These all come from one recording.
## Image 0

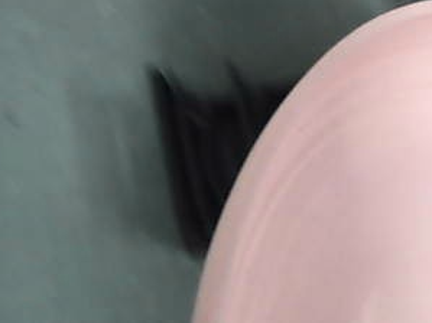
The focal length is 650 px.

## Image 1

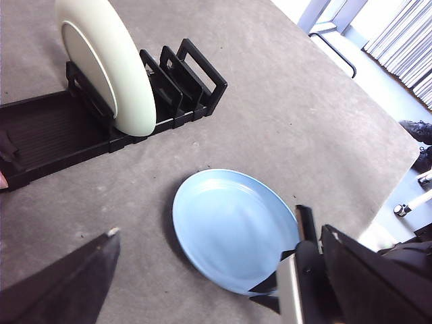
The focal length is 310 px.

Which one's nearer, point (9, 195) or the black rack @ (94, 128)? point (9, 195)
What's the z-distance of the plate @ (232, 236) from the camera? 0.446 m
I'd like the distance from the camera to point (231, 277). 0.407 m
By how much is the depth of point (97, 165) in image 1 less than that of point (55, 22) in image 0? 0.140 m
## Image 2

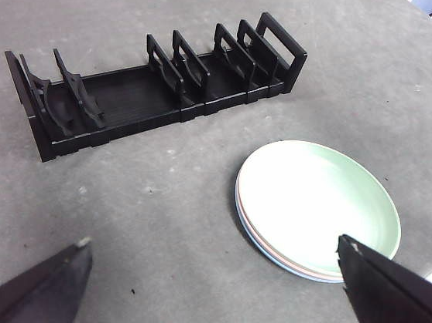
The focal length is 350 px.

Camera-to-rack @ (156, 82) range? 0.546 m
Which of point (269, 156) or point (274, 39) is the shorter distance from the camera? point (269, 156)
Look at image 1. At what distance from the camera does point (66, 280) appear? 0.087 m
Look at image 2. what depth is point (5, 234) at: 0.375 m
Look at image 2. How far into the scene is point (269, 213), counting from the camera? 0.450 m
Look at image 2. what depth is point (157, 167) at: 0.462 m
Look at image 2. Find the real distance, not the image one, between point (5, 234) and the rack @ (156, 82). 0.295 m
